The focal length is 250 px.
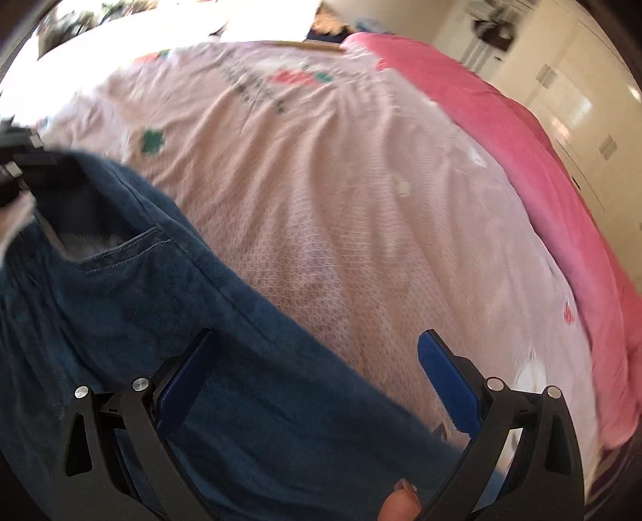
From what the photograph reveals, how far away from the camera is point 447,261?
0.197 meters

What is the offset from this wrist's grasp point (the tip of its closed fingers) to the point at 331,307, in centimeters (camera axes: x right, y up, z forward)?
(0.7, 1.0, 2.2)

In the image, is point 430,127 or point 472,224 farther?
point 430,127

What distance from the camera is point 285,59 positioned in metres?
0.351

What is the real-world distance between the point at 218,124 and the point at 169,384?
234mm

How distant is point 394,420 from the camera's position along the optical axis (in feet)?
0.361

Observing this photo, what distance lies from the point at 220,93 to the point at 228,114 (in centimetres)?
5.8

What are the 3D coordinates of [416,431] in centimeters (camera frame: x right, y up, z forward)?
(5.7, -9.8, 11.2)

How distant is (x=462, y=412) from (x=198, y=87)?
389 millimetres

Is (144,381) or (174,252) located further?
(174,252)

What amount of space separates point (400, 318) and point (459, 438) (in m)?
0.110

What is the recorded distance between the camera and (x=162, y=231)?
98 mm

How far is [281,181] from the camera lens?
7.35 inches

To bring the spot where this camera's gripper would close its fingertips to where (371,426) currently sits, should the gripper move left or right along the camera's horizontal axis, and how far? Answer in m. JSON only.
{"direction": "right", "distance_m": 0.027}

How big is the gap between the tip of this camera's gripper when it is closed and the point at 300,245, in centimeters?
6.2

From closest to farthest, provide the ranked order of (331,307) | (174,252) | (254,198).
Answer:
1. (174,252)
2. (331,307)
3. (254,198)

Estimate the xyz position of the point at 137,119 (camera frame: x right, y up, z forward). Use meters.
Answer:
(-0.198, 0.158, 0.178)

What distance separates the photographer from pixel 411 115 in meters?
0.316

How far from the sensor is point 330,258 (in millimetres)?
166

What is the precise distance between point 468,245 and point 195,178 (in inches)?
10.10

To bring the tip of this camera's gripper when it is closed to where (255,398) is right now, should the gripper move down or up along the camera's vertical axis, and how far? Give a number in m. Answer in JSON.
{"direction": "down", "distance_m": 0.032}

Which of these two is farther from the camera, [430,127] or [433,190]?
[430,127]

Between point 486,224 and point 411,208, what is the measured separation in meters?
0.116

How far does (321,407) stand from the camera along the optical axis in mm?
109

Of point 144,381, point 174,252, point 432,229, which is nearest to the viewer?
point 144,381

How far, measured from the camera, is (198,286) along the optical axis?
0.339 feet

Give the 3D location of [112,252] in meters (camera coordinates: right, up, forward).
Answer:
(-0.100, 0.006, 0.089)
